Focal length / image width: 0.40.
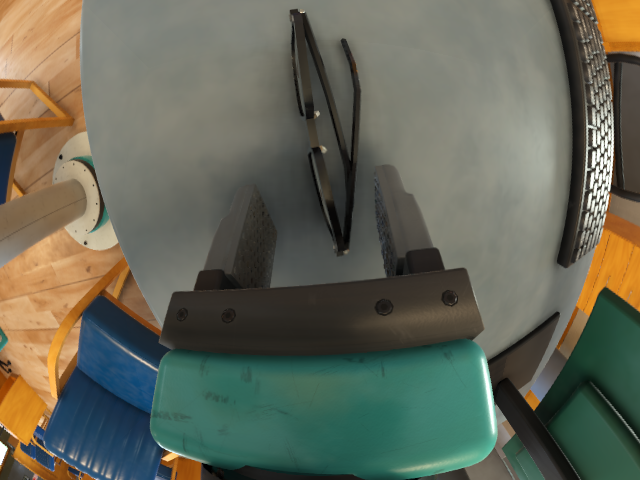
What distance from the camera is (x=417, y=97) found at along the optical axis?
0.14 meters

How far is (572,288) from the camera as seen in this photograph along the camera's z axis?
274mm

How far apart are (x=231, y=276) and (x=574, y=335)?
11.598 feet

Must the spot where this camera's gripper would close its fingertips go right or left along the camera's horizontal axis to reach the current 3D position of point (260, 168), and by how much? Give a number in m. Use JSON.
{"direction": "left", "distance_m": 0.037}

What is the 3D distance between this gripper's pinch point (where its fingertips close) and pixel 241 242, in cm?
4.9

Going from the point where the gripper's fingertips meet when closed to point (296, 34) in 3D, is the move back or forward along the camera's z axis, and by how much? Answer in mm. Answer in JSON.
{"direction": "back", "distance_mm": 43}

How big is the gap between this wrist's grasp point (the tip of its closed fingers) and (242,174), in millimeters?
57

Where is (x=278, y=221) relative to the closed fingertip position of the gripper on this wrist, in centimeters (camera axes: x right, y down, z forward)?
(-2.7, 0.7, 3.6)

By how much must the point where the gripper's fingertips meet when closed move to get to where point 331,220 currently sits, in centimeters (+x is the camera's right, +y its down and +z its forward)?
(0.6, 1.0, -0.6)

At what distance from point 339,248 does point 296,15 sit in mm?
121

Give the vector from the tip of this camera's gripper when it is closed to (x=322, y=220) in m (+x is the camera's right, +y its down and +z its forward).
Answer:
(0.002, 0.006, 0.040)

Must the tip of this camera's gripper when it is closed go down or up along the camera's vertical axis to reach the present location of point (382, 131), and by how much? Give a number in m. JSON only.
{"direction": "up", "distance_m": 0.051}

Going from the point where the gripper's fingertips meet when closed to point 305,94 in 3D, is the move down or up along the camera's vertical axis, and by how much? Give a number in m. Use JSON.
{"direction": "up", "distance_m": 0.045}

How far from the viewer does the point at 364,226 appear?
0.576ft

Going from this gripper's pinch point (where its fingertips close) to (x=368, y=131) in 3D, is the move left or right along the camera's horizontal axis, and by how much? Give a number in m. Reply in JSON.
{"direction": "right", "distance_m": 0.031}

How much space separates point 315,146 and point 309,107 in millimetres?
20

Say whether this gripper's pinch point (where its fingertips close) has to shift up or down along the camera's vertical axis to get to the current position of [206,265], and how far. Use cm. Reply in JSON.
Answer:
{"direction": "down", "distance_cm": 2.9}

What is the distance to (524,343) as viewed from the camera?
0.27 metres

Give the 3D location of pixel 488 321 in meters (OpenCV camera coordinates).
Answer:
(0.200, 0.097, 0.245)

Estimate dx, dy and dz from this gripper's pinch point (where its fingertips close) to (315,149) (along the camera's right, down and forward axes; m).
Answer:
(-0.002, -0.024, -0.014)
